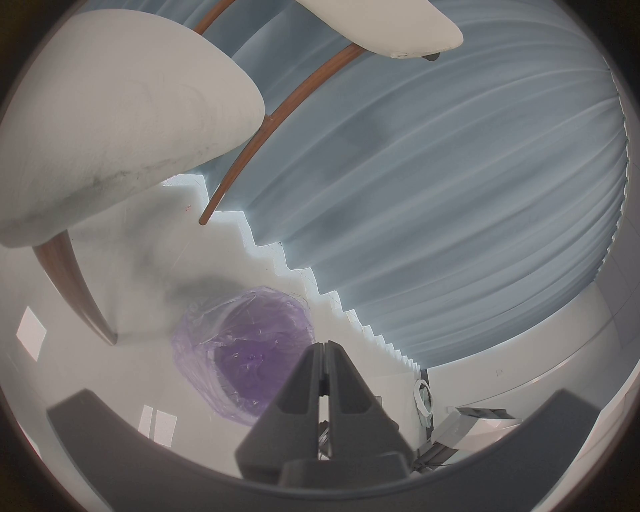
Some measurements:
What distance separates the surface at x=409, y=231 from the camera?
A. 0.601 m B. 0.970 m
A
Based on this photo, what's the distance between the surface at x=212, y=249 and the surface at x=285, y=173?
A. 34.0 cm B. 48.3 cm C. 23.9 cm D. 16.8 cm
A
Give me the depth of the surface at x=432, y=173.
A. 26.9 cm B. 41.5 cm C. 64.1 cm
B
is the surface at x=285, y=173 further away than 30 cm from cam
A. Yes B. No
A
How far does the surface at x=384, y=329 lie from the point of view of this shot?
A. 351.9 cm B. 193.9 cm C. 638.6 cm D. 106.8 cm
D
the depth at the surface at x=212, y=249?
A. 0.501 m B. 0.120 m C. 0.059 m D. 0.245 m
A
